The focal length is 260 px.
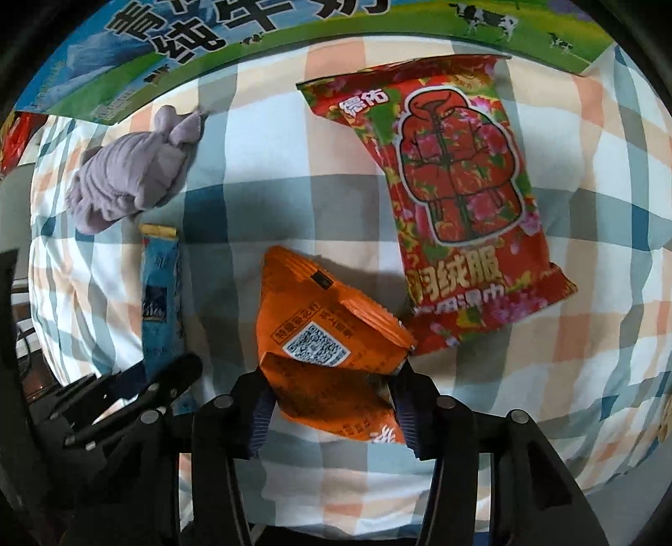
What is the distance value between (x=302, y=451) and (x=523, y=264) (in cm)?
16.1

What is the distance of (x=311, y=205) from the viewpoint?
10.9cm

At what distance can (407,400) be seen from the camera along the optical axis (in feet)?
0.264

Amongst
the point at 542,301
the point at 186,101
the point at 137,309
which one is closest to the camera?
the point at 542,301

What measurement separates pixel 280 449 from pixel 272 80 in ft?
0.720

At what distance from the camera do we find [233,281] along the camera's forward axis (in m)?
0.123

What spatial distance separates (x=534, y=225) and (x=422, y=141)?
55 millimetres

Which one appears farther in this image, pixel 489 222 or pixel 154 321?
pixel 154 321

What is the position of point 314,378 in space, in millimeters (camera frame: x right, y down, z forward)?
(-7, 35, 90)

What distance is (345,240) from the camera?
0.109 metres

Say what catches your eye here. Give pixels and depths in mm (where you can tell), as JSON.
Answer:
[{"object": "orange packet", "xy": [324, 336], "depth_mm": 88}, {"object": "checked cloth", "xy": [294, 219], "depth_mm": 111}, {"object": "red flowered packet", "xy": [458, 189], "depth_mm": 82}, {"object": "printed milk carton", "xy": [147, 55]}]

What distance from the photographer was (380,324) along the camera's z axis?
0.088 meters

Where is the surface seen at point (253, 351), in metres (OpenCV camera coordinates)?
(-0.042, 0.036, 0.129)

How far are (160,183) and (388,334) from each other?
0.446ft

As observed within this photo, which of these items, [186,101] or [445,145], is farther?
[186,101]

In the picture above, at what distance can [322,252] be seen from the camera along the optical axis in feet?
0.364

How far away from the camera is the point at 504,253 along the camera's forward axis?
0.081 m

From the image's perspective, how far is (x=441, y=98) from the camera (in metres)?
0.076
